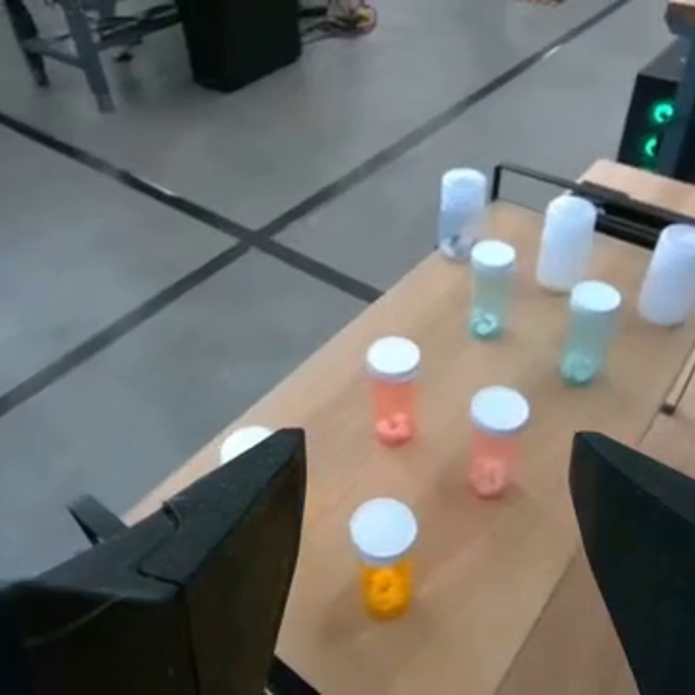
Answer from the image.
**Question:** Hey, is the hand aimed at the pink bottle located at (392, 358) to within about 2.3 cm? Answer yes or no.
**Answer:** No.

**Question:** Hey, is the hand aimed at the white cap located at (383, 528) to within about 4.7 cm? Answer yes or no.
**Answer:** No.

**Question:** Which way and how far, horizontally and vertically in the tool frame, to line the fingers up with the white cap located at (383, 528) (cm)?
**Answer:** 1.5 cm left; 9.5 cm down.

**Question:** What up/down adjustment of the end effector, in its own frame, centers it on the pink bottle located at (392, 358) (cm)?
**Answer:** 5.6 cm down.

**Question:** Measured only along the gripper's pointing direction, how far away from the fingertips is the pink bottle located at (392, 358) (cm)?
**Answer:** Approx. 20.1 cm.

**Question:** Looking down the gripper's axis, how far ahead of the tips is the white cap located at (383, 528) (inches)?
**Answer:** Approx. 4.5 in.

